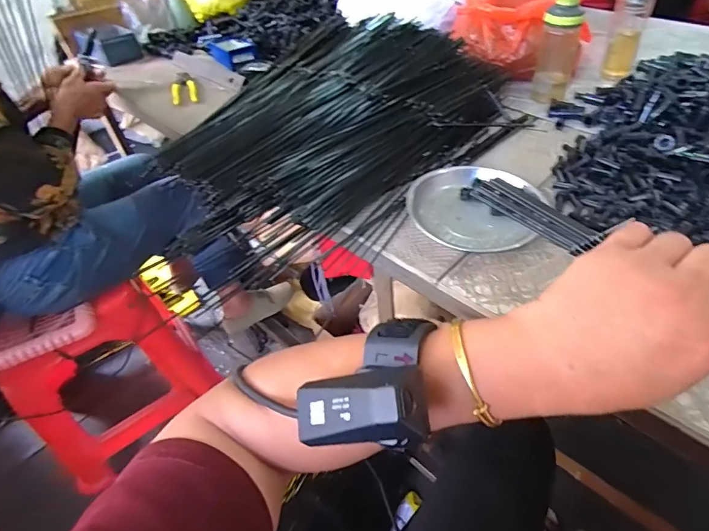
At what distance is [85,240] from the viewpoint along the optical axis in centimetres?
92.8

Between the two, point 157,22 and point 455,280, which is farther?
point 157,22

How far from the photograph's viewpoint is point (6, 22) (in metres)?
0.871

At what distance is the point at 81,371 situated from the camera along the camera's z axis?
145.1 cm

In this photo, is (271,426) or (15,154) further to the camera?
(15,154)

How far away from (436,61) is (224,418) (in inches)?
27.95

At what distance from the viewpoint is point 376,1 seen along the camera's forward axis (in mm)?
1084

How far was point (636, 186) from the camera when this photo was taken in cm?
58.1

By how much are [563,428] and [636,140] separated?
74.4 centimetres

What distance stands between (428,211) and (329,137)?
0.208 metres

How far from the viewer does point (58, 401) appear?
1.453 meters

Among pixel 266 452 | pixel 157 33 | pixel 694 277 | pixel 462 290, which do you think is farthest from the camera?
pixel 157 33

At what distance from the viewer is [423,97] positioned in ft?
2.390

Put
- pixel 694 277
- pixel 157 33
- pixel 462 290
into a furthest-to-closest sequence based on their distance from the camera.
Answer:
pixel 157 33, pixel 462 290, pixel 694 277

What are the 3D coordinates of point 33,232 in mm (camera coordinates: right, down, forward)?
(-607, -66, 874)

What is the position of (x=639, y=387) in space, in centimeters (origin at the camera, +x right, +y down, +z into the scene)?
(13.6, 5.8, 18.9)

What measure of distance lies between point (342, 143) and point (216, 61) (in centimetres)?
61.1

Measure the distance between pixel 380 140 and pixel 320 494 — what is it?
742 millimetres

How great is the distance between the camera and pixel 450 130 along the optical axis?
28.70 inches

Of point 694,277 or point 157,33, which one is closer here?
point 694,277

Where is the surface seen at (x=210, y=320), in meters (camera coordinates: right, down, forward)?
(-0.499, 0.191, 1.560)

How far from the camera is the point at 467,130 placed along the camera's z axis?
2.442ft

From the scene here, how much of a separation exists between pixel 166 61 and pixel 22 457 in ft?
4.018
